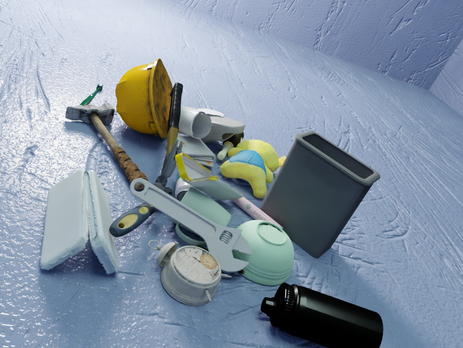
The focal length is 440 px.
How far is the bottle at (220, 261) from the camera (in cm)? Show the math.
Edges: (193, 256), (243, 268)
True size ≈ 10.0 cm
Size in the image = √((243 - 193)² + (268 - 256)²) = 51 px
Distance = focal length · true size / size in the image = 440 · 10.0 / 51 = 86.3 cm
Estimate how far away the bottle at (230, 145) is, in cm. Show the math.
Edges: (242, 132), (217, 158)
True size ≈ 10.4 cm
Size in the image = √((242 - 217)² + (158 - 132)²) = 36 px
Distance = focal length · true size / size in the image = 440 · 10.4 / 36 = 127.1 cm
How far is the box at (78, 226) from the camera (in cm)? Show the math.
Edges: (92, 170), (42, 268)
True size ≈ 19.6 cm
Size in the image = √((92 - 42)² + (268 - 170)²) = 110 px
Distance = focal length · true size / size in the image = 440 · 19.6 / 110 = 78.4 cm
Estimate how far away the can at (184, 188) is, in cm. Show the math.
Edges: (187, 183), (176, 198)
True size ≈ 4.3 cm
Size in the image = √((187 - 176)² + (198 - 183)²) = 19 px
Distance = focal length · true size / size in the image = 440 · 4.3 / 19 = 99.6 cm
